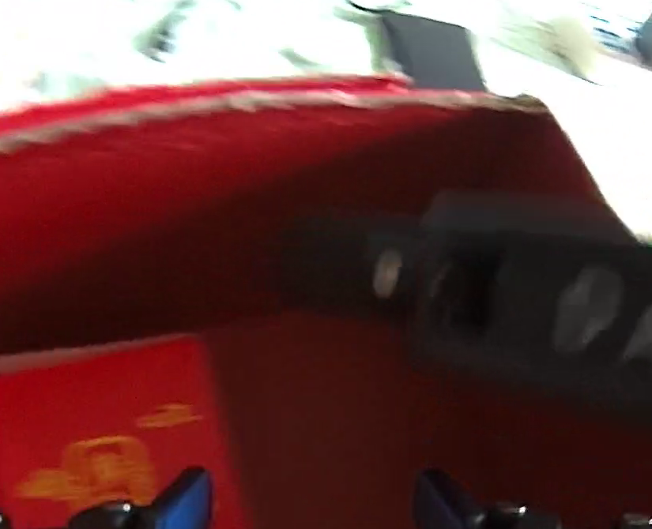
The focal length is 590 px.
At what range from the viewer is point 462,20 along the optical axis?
44.0cm

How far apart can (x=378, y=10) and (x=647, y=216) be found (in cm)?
24.3

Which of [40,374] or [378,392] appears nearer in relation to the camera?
[40,374]

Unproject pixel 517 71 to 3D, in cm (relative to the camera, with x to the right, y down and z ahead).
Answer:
(14.4, -15.1, 41.8)

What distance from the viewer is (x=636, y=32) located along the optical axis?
1.485 ft

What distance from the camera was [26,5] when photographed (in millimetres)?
349

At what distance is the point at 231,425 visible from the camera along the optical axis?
226 millimetres

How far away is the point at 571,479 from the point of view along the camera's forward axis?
19.7 cm

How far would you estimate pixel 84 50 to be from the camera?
1.088 feet

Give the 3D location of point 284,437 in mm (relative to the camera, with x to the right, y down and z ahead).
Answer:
(-17, 69, 230)

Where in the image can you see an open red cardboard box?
(149, 190)

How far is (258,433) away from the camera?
0.23 metres

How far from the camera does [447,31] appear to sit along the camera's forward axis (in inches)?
16.22

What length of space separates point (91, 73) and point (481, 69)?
0.26 m

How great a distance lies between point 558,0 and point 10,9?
487mm

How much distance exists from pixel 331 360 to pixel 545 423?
9.4cm

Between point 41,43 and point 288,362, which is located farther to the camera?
point 41,43

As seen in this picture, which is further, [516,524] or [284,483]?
[284,483]
